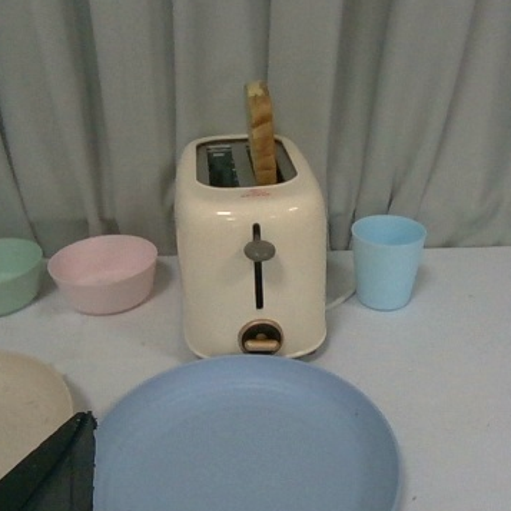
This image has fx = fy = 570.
With respect to the gripper tips, the lateral displacement of the blue plate @ column 245, row 478 is 0.7 inches to the left.
The axial distance from the jaws to the blue plate @ column 245, row 478 is 8.4 inches.
